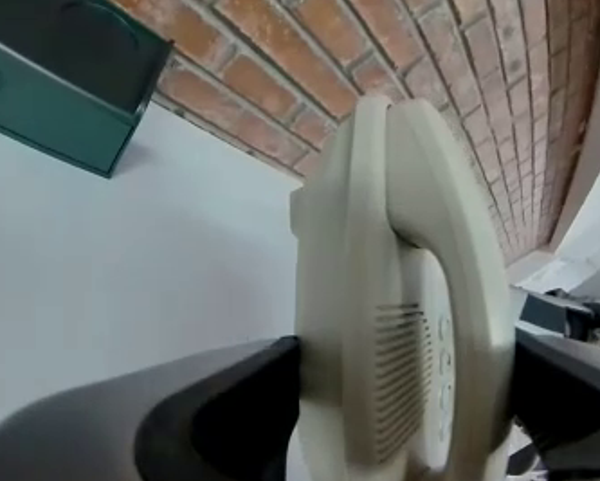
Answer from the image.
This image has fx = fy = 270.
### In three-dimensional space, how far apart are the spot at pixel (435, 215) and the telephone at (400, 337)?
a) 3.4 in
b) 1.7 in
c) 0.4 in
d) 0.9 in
b) 1.7 in

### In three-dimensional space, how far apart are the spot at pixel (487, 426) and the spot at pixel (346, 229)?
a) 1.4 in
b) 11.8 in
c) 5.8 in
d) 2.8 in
d) 2.8 in

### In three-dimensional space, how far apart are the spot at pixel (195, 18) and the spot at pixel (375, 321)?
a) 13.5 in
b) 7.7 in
a) 13.5 in

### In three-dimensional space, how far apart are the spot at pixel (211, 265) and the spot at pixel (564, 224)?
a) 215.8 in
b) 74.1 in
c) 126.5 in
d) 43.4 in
b) 74.1 in

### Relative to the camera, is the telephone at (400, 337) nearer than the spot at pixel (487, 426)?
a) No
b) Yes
a) No

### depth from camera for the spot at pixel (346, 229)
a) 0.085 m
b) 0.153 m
a) 0.085 m

